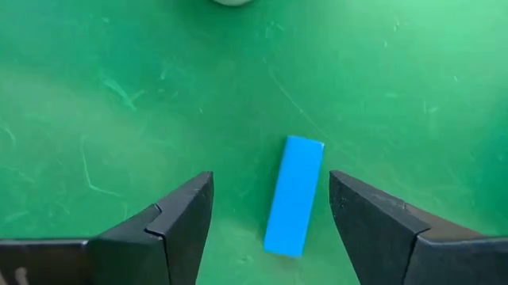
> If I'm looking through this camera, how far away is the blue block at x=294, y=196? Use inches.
6.5 in.
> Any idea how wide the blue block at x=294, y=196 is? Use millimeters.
25 mm.
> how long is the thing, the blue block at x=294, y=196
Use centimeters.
7.5 cm.
